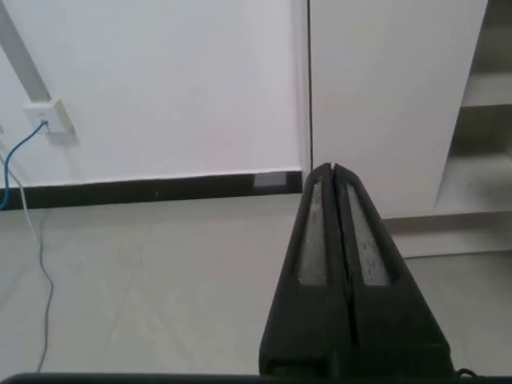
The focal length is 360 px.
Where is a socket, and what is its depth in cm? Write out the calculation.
Position in the image: (43, 112)
Endpoints: (31, 123), (67, 115)
Apparent span = sqrt((67 - 31)^2 + (123 - 115)^2) = 37 px
True span ≈ 6.7 cm
Depth = focal length * true span / apparent span = 360 * 6.7 / 37 = 65.2 cm
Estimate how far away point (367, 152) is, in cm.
51.5
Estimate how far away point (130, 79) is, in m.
0.643
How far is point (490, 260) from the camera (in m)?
0.685
